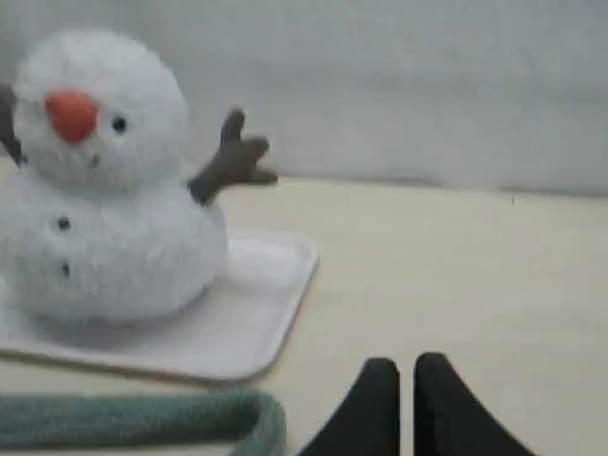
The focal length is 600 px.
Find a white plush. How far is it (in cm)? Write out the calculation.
Location: (102, 234)
Endpoints: (109, 32), (109, 321)
Apparent span = 321 - 32 = 289 px
True span: about 19.2 cm
Depth = focal length * true span / apparent span = 600 * 19.2 / 289 = 39.9 cm
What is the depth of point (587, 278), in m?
0.558
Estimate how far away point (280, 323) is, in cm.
46.3
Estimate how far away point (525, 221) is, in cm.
65.1
